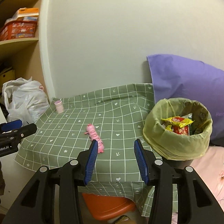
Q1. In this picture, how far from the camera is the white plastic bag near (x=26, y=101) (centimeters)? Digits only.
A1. 40.8

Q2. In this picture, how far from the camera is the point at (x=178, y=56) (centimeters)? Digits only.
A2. 42.6

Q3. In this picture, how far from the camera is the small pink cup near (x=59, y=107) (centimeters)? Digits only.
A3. 58.8

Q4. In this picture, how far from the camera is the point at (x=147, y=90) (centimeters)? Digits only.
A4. 51.3

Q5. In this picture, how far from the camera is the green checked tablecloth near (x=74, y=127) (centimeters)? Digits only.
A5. 47.8

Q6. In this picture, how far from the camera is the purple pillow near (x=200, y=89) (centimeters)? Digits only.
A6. 38.9

